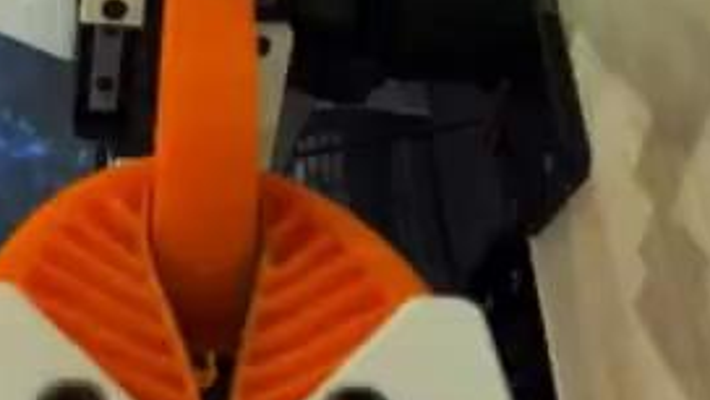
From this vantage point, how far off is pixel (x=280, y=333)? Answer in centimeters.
12.6

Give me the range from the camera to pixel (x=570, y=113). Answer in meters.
0.404

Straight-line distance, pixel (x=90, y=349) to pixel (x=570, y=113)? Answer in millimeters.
314

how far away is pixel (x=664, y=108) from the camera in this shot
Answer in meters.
0.345

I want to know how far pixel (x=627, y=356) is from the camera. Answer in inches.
14.5

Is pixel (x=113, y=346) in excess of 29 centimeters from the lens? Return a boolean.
False

